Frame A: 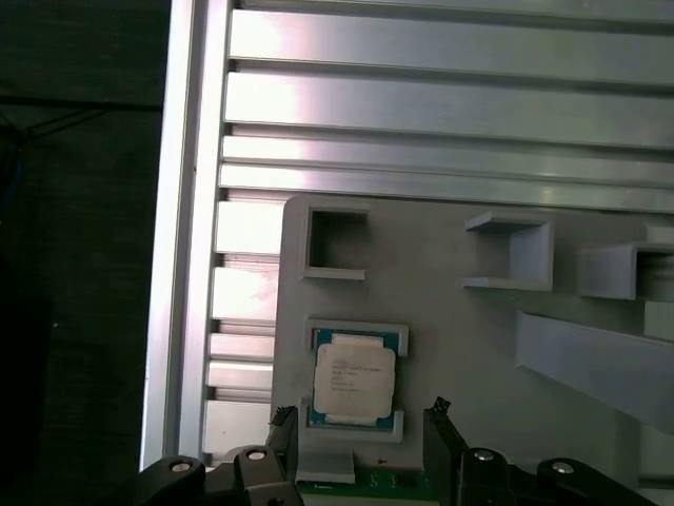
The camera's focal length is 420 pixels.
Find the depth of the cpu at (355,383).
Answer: 227 mm.
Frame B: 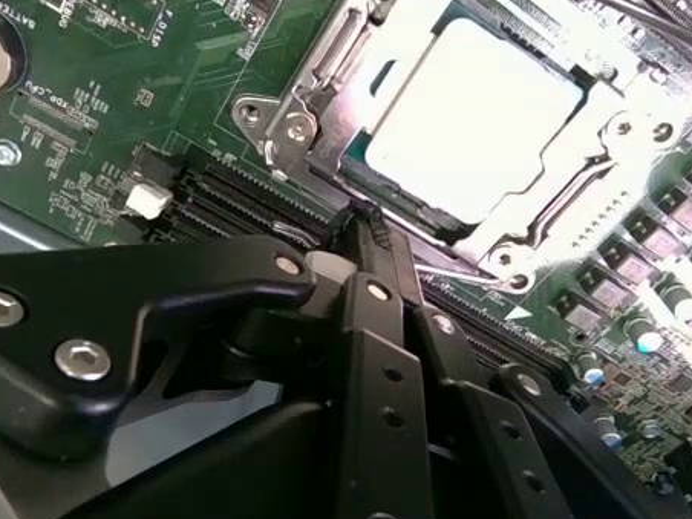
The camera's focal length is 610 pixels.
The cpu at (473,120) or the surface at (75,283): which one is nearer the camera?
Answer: The surface at (75,283).
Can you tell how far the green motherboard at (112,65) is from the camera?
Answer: 157 mm.
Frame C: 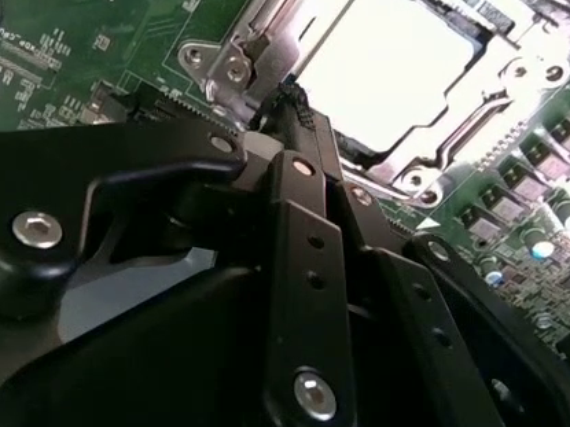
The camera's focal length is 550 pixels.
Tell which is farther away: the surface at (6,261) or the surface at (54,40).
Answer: The surface at (54,40).
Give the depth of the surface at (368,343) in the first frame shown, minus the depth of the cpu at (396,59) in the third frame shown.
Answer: 75 mm.
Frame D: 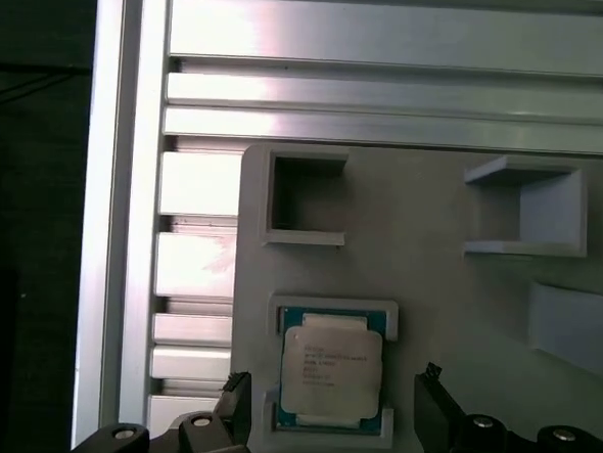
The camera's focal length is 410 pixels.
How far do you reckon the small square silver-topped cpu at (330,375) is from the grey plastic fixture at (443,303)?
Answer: 64 mm.
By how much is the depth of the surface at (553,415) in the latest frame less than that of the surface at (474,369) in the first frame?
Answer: 54 mm.
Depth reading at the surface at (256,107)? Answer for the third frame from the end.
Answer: 162 mm.
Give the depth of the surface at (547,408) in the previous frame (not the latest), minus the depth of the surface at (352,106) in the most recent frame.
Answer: -110 mm.
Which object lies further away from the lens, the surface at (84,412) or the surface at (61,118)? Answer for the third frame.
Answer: The surface at (61,118).
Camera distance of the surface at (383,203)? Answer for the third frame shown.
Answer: 197 mm.
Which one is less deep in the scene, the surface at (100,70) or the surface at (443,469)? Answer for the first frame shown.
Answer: The surface at (443,469).
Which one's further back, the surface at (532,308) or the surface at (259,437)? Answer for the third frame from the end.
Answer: The surface at (532,308).
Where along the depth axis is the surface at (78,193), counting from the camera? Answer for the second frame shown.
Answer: 174 mm.
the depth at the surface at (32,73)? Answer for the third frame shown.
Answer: 164 mm.
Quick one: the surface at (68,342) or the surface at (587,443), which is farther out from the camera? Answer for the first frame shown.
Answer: The surface at (68,342).
